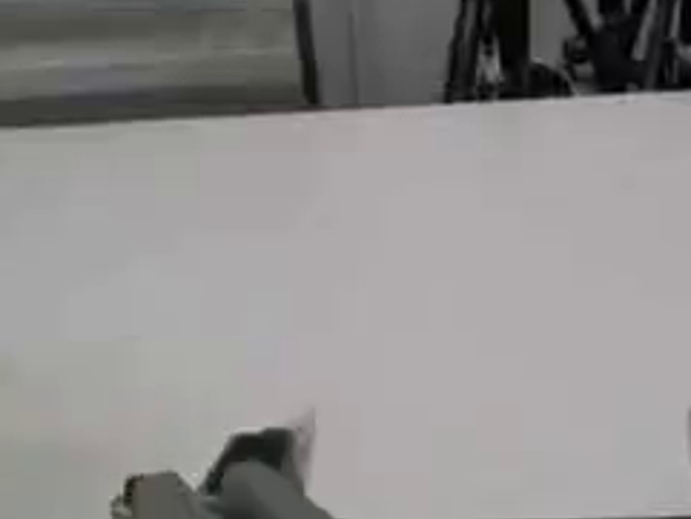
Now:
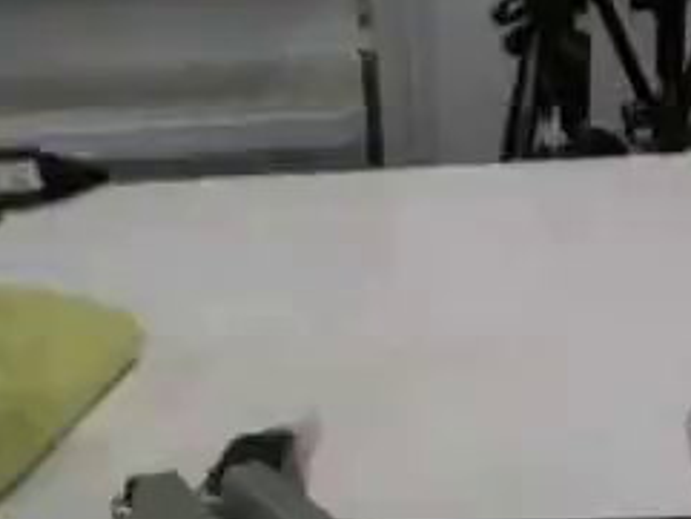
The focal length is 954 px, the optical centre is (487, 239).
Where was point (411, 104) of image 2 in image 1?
[352, 41]
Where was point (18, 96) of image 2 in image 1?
out of view
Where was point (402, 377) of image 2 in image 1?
[317, 328]
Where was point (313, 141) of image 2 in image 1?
[247, 77]
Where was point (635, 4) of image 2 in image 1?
out of view
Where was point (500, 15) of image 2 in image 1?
out of view
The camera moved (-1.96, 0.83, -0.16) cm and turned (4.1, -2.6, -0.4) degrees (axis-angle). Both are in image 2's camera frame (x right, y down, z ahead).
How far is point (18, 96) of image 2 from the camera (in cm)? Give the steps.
In image 1: out of view, so can't triangulate
Estimated depth ~ 137.5 cm
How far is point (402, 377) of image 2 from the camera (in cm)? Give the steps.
In image 1: (317, 328)
Lens distortion: small
Without the rotation = (317, 328) rotated by (-4.1, 2.6, 0.4) degrees = (359, 396)
Shift in x = 359 - 402 = -43 px
Pixels from centre = 359 - 487 = -128 px
Depth = (focal length * move right - pixels from centre * move ahead) / shift = (954 * (-1.96) - (-128) * (-0.16)) / (-43) = (-1869.84 - 20.48) / (-43) = -1890.32 / (-43) = 44.0 cm
